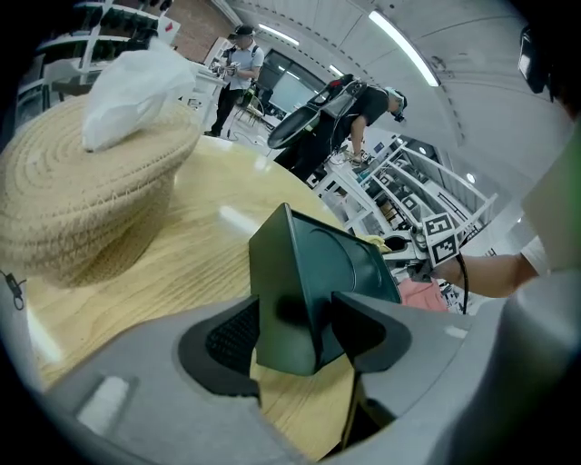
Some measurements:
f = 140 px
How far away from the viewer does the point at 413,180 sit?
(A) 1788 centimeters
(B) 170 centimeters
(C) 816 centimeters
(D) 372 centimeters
B
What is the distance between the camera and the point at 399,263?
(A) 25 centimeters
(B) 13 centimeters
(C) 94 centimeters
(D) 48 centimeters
A
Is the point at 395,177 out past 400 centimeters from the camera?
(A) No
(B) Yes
A
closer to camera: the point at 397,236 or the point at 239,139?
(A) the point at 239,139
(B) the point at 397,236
B
